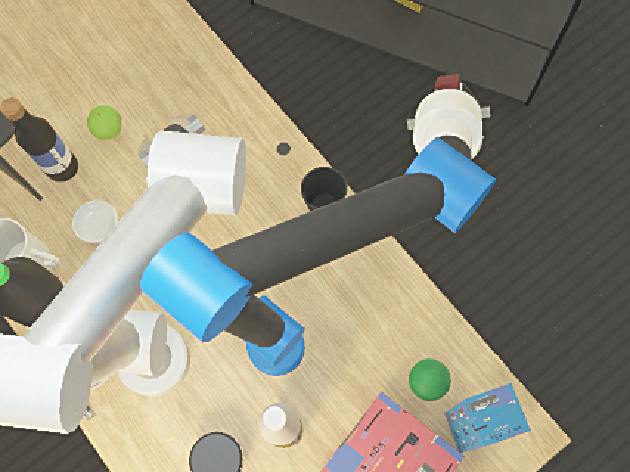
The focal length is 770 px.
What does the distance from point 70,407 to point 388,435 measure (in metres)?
0.566

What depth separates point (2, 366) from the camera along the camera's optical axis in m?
0.737

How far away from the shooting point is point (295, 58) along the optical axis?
2198mm

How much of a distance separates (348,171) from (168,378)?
999mm

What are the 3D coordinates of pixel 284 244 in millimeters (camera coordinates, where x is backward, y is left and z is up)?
(-740, 30, -8)

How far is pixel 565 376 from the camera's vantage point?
1904 millimetres

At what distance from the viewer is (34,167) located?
54.75 inches

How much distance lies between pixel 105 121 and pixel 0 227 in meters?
0.256

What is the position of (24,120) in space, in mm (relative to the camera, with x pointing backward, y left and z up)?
(-1193, 449, 178)

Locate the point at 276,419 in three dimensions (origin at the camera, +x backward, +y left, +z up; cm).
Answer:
(-101.6, 5.1, -24.4)

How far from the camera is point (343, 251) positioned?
774mm

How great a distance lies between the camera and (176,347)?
124.7 centimetres

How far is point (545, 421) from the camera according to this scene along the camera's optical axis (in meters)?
1.231

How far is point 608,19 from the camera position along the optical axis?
7.253 feet

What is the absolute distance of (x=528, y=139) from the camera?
210.4 cm
